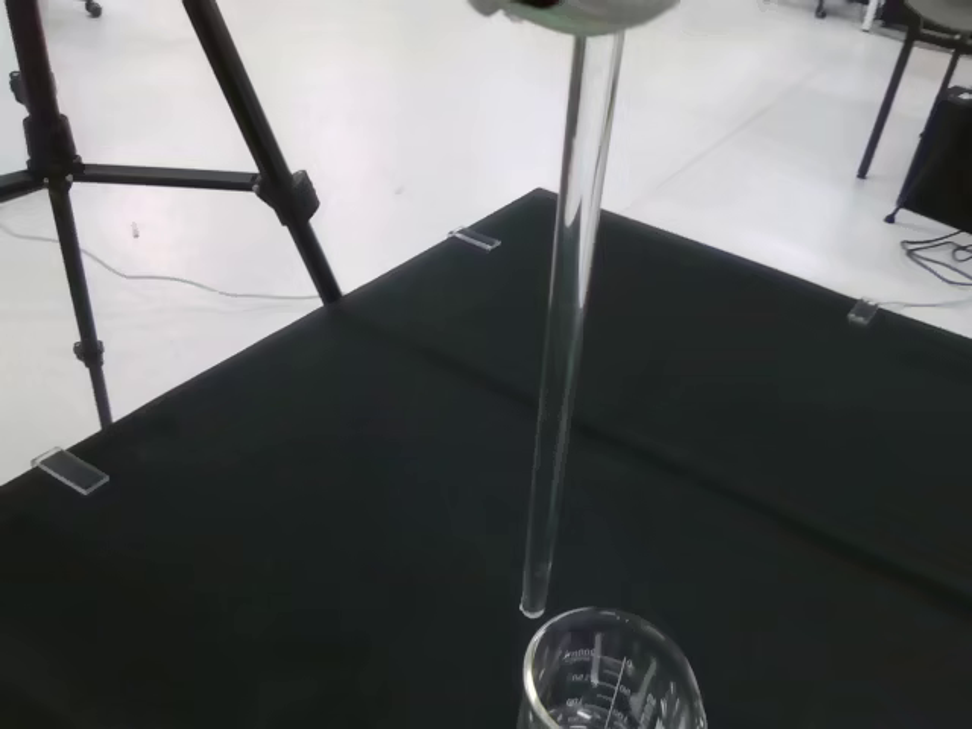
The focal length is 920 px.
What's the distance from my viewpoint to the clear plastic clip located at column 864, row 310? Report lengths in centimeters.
~83.6 cm.
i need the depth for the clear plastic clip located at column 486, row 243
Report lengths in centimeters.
~87.3 cm.
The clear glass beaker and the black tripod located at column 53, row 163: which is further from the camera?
The black tripod.
